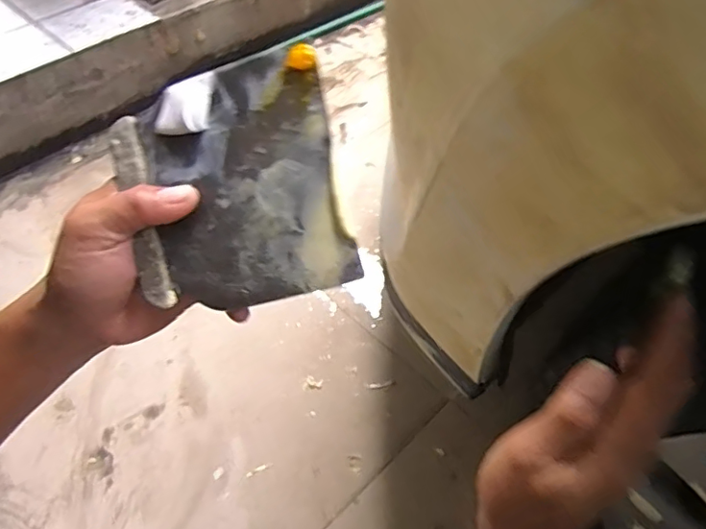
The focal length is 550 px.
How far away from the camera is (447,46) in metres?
0.361

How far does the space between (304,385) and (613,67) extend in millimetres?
651

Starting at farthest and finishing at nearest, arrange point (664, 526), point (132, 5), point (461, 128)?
1. point (132, 5)
2. point (664, 526)
3. point (461, 128)

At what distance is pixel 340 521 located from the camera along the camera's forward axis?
27.13 inches

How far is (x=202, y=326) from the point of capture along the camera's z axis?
0.872 meters

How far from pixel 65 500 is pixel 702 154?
0.785m

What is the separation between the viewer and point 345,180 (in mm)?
1127

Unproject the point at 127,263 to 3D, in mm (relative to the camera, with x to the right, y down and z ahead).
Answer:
(-114, -1, 274)

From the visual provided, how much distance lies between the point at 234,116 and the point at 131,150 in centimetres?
5.9

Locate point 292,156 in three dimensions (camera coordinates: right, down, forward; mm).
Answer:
(-29, -51, 260)

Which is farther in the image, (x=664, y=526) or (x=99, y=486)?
(x=99, y=486)

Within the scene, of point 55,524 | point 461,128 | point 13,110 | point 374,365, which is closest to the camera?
point 461,128

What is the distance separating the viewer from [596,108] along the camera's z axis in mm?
269

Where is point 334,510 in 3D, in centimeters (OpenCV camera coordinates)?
(-2.4, 31.4, 69.8)

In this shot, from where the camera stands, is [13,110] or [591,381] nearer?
[591,381]

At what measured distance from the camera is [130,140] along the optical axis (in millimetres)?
280

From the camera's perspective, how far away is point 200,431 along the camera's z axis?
76.6 cm

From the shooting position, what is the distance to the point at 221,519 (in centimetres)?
69.0

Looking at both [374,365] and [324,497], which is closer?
[324,497]

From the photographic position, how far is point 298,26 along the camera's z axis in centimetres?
147.2

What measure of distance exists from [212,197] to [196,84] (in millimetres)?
56

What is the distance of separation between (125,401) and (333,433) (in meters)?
0.308

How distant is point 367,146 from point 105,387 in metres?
0.695
